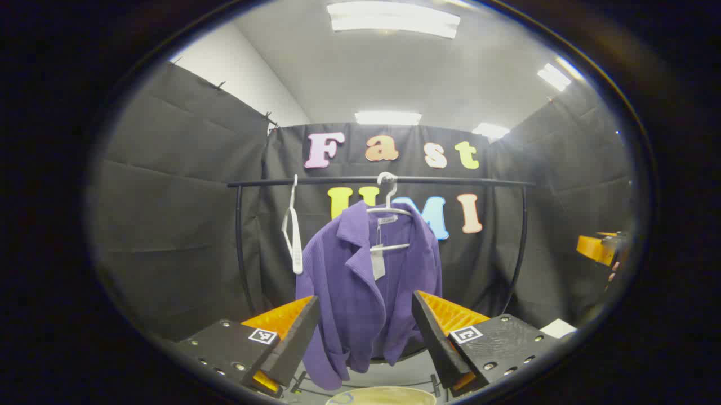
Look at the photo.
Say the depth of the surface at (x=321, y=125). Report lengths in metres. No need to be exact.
1.45 metres
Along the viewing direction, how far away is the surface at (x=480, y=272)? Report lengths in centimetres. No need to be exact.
106 centimetres
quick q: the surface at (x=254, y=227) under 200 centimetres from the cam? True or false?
True
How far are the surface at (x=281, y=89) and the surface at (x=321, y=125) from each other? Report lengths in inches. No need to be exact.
69 inches
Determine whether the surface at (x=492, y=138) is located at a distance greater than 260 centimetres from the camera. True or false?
False
